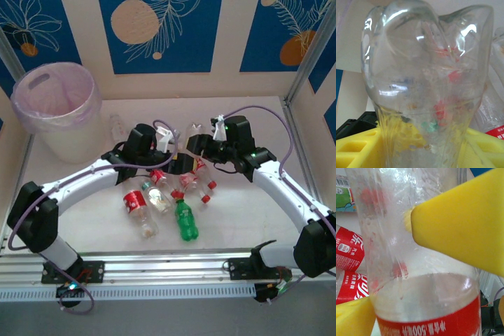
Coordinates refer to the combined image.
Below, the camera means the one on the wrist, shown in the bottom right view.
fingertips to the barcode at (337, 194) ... 9 in
